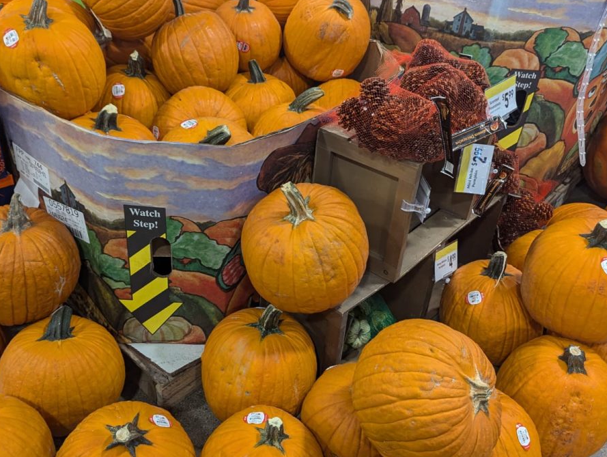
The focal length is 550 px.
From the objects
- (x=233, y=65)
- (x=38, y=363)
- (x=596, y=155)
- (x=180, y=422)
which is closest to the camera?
(x=38, y=363)

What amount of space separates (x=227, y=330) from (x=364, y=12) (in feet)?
4.85

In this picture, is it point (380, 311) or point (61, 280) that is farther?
point (380, 311)

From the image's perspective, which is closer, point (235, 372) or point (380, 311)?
point (235, 372)

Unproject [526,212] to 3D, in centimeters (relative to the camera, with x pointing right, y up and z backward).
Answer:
(95, 7, -240)

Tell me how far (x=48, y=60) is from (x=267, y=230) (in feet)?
2.77

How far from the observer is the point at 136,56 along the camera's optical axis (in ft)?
6.72

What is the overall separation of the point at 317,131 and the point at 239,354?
2.42ft

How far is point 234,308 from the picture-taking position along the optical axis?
75.2 inches

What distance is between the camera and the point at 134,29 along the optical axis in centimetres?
201

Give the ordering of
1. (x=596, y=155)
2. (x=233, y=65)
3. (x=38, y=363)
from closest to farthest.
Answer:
(x=38, y=363) < (x=233, y=65) < (x=596, y=155)

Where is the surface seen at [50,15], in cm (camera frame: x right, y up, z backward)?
(-82, 68, -174)

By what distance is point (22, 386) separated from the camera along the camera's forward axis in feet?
5.01

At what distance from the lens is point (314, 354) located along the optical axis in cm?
173

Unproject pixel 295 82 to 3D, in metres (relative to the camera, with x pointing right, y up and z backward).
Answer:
(-0.04, 0.66, -2.50)

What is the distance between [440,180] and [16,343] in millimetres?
1557

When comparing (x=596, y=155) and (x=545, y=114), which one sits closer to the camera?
(x=545, y=114)

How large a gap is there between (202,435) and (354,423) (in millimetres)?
551

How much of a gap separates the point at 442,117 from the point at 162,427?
1.14 meters

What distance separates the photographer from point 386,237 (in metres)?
1.74

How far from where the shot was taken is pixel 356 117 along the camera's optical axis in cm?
158

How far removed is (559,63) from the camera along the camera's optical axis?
2418mm

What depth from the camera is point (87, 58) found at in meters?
1.71
